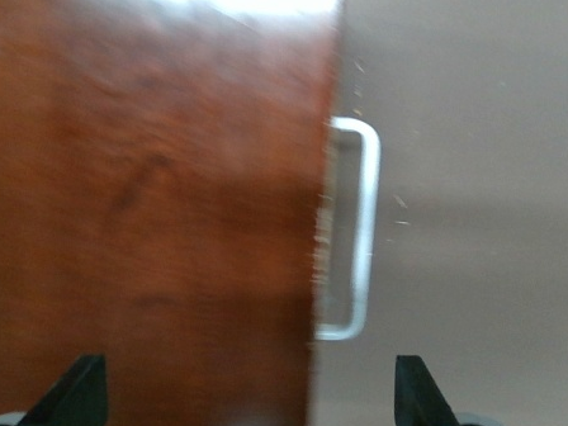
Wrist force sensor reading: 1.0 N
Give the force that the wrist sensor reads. 1.0 N
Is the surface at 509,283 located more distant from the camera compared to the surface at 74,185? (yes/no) Yes
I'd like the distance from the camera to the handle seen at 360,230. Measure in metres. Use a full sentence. Relative to the camera, the handle seen at 360,230 sits at a depth of 0.518 metres.
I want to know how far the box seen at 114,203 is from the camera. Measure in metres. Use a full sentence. In camera coordinates, the box seen at 114,203 has a depth of 0.296 metres.
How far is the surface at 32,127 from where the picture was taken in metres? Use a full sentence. In this image, the depth of the surface at 32,127 is roughly 0.285 metres.
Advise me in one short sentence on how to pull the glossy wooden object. Grip the middle of its metal handle and pull steadily, without scraping the polished wood.
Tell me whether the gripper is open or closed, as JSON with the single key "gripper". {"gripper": "open"}
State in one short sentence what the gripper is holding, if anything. The gripper isn't holding anything.
